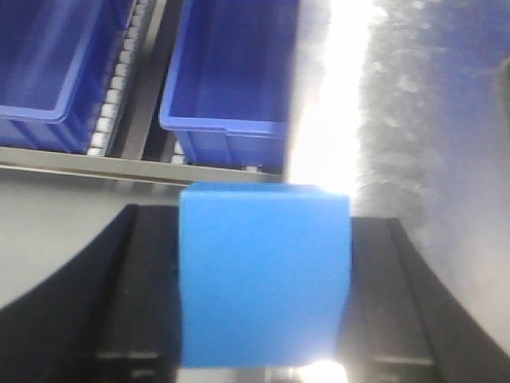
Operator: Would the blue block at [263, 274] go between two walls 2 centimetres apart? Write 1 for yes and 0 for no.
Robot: 0
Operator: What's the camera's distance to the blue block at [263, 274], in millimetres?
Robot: 100 millimetres
